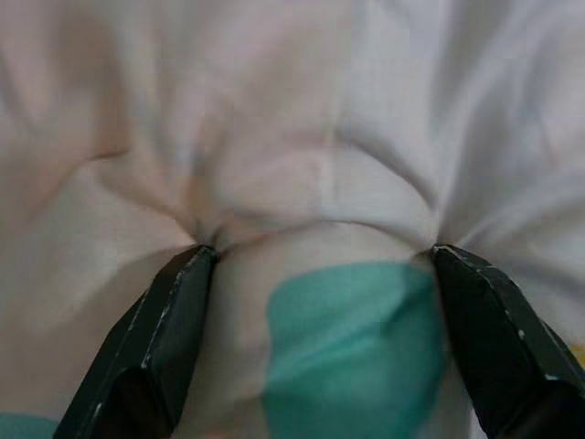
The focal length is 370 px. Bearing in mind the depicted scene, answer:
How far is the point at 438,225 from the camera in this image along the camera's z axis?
0.340ft

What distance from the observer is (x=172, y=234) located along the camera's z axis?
3.91 inches

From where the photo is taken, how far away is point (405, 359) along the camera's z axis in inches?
3.51

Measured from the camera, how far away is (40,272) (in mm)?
92

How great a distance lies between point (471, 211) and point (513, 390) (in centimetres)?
4.6

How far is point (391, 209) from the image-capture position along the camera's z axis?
0.312ft

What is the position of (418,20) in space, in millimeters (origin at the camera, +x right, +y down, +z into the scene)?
(31, -49, 93)

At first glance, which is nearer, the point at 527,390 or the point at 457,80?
the point at 527,390

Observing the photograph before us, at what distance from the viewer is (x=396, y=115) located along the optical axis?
9.1 centimetres

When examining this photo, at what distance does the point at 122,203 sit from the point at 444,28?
0.10m

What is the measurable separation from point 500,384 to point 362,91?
70 mm

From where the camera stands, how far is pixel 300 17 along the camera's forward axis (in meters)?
0.09

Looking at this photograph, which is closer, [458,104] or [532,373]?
[532,373]

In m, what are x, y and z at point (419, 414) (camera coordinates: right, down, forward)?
(0.028, 0.045, 0.085)

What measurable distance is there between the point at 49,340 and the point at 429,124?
0.11 meters

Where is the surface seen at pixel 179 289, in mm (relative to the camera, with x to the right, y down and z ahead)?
(-24, 15, 78)

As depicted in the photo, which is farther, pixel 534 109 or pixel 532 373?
pixel 534 109

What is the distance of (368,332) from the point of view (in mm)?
88

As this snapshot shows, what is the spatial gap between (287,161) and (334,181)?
12mm

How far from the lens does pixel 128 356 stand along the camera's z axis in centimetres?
6.7
